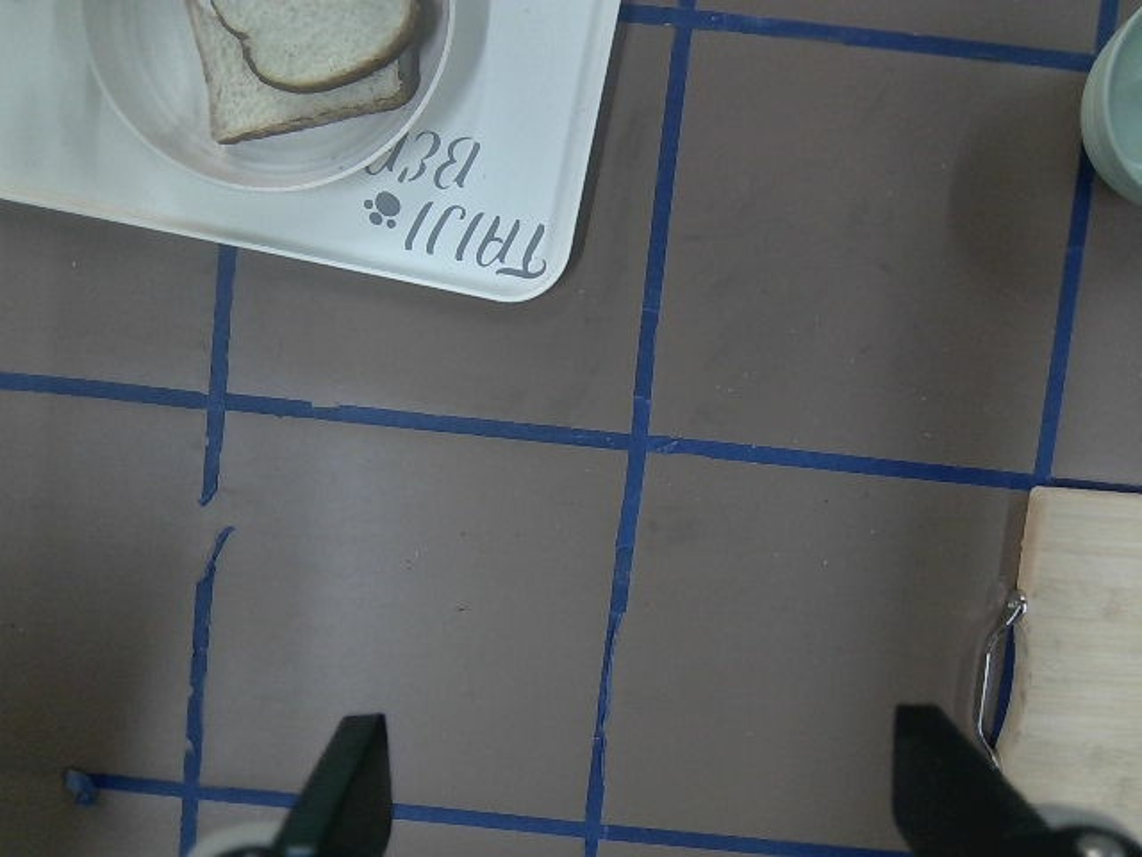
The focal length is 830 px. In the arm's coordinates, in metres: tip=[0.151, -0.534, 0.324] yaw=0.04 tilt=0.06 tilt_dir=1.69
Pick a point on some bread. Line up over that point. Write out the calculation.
Bread: pixel (320, 38)
Going straight down, the gripper lands at: (600, 509)
Gap right in the image ~ -0.147 m
Gap up in the image ~ 0.258 m
Image right, in the arm's axes = (cos(yaw), sin(yaw)) = (cos(0.04), sin(0.04)) = (0.999, 0.040)
Image up, in the arm's axes = (-sin(yaw), cos(yaw)) = (-0.040, 0.999)
Move = gap right * image right + gap up * image up = -0.147 * (0.999, 0.040) + 0.258 * (-0.040, 0.999) = (-0.157, 0.252) m
Target = tip + move = (0.151, -0.534) + (-0.157, 0.252) = (-0.006, -0.282) m
Length of the move = sqrt((-0.157)**2 + 0.252**2) = 0.297 m
Already lined up (within 0.02 m)? 0.297 >= 0.02, so no
